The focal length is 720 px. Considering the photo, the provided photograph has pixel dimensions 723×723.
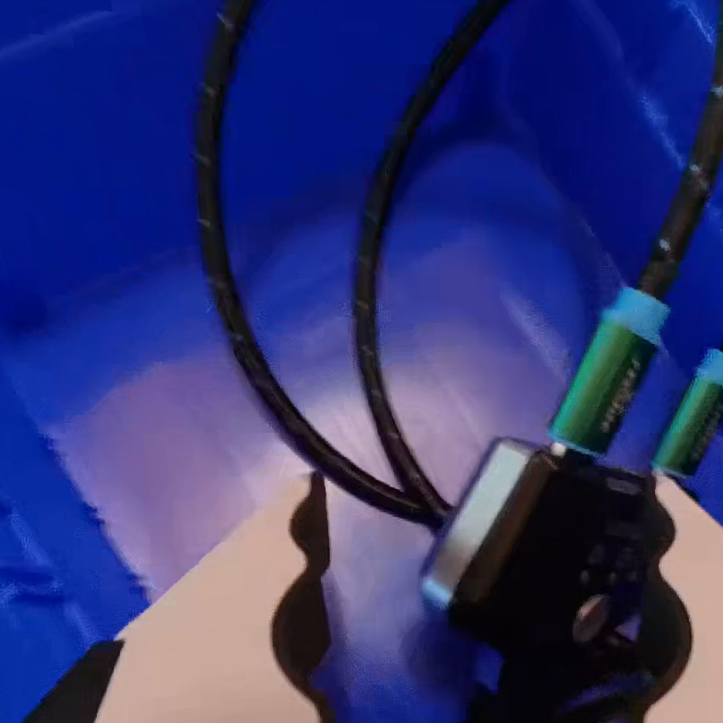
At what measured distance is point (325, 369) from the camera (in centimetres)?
24.0

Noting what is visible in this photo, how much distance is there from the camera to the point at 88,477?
226 millimetres

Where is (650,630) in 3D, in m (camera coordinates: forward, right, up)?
(0.094, 0.042, -0.038)

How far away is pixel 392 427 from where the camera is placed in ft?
0.741

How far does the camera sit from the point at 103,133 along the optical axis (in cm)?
21.0

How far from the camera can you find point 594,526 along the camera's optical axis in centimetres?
13.7

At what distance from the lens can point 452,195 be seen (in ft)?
0.860

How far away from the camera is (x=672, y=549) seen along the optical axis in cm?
10.0

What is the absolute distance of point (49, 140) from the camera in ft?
0.668

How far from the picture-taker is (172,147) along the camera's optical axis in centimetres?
22.3

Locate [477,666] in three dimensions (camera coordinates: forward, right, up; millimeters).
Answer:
(204, 35, -93)
